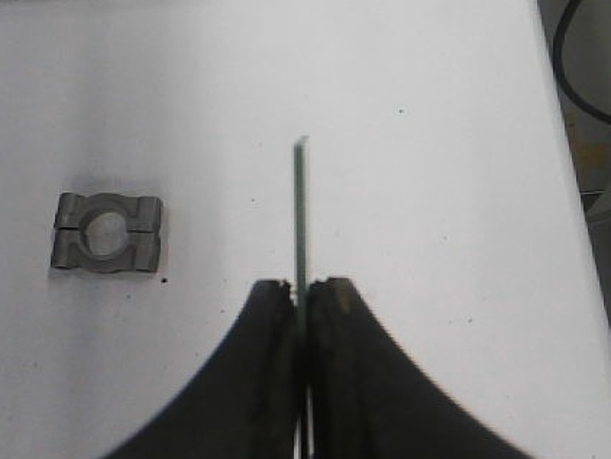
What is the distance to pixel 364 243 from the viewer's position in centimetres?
36.0

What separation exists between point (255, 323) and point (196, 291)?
0.259m

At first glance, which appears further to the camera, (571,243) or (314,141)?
(314,141)

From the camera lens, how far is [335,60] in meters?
0.387

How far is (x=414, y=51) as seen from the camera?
0.385 metres

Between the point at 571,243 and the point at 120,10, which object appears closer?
the point at 571,243

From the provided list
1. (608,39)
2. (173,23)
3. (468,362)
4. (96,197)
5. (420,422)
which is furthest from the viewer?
(608,39)

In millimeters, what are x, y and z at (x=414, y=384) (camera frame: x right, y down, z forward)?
(13, 18, 86)

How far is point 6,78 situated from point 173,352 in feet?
0.604

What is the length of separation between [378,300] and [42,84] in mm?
221

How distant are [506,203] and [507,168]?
0.061ft

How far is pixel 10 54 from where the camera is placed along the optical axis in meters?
0.401

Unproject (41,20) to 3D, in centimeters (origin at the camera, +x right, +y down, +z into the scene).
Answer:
(-15.4, -12.1, 40.5)

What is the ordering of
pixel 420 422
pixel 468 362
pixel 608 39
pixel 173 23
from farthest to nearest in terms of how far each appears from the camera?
pixel 608 39
pixel 173 23
pixel 468 362
pixel 420 422

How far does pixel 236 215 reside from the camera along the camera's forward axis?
0.368 metres

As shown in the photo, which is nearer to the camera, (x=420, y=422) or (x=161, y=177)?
(x=420, y=422)

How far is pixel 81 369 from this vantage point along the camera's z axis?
352 mm

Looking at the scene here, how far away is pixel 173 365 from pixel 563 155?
0.730 feet

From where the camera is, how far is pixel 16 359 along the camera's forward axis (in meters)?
0.356

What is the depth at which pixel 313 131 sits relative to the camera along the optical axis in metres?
0.377

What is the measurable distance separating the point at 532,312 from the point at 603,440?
2.43 inches

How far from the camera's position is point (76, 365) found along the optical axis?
1.159 feet

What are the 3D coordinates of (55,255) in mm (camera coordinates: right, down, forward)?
(-124, 13, 356)
